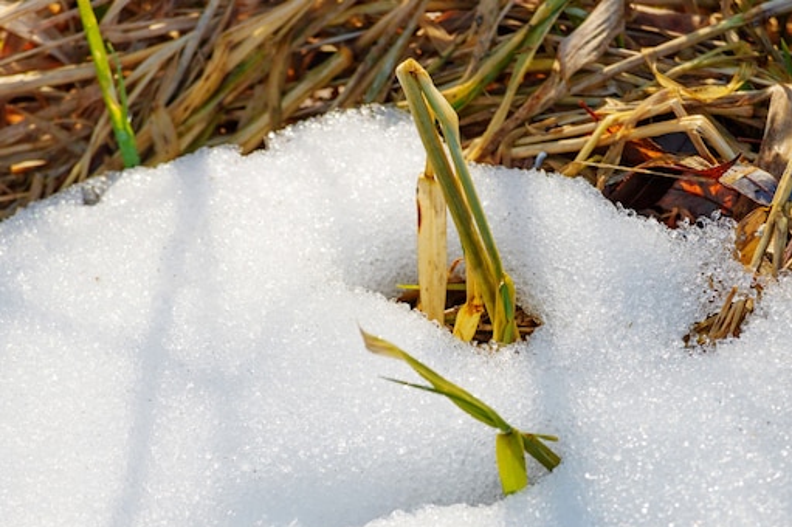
Q: Determine the length of the young plant sprout located at [462, 214]. Tell me briefly.
A: It measures roughly 9.8 centimetres.
Q: What is the true length of the hole in the snow located at [459, 301], not its size in pixels? Tell me briefly.
A: About 5.3 centimetres.
Q: Estimate the actual length of the green shoot emerging from snow located at [481, 413]. Tell me briefly.
A: It's about 7.3 centimetres long.
